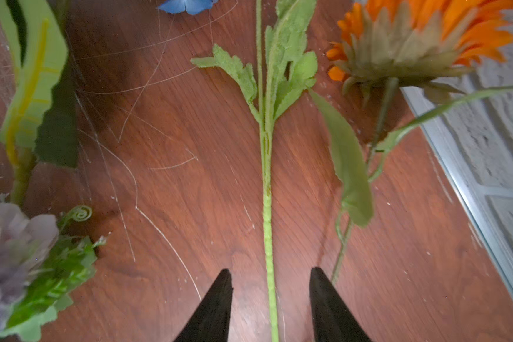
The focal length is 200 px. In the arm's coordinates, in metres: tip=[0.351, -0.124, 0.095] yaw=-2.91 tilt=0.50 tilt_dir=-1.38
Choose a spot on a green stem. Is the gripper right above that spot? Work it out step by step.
Green stem: pixel (267, 208)
Spot straight below the gripper: (272, 232)
Gap right in the picture ≈ -0.004 m
Gap up in the picture ≈ 0.021 m
Picture right, in the arm's axes = (cos(yaw), sin(yaw)) = (cos(-2.91), sin(-2.91)) = (-0.973, -0.230)
Picture up, in the arm's axes = (-sin(yaw), cos(yaw)) = (0.230, -0.973)
Move = gap right × picture right + gap up × picture up = -0.004 × (-0.973, -0.230) + 0.021 × (0.230, -0.973) = (0.009, -0.020) m
Goal = tip + move = (0.351, -0.124) + (0.009, -0.020) = (0.360, -0.144) m
Length of the move = √(0.009² + (-0.020)²) = 0.022 m
Lined up (within 0.02 m)? 0.022 ≥ 0.02, so no
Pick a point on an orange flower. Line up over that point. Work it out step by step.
Orange flower: pixel (428, 40)
Spot straight below the gripper: (272, 232)
Gap right in the picture ≈ 0.085 m
Gap up in the picture ≈ 0.119 m
Picture right, in the arm's axes = (cos(yaw), sin(yaw)) = (cos(-2.91), sin(-2.91)) = (-0.973, -0.230)
Picture up, in the arm's axes = (-sin(yaw), cos(yaw)) = (0.230, -0.973)
Move = gap right × picture right + gap up × picture up = 0.085 × (-0.973, -0.230) + 0.119 × (0.230, -0.973) = (-0.055, -0.135) m
Goal = tip + move = (0.351, -0.124) + (-0.055, -0.135) = (0.296, -0.259) m
Length of the move = √((-0.055)² + (-0.135)²) = 0.146 m
Lined up already (within 0.02 m)? 0.146 ≥ 0.02, so no
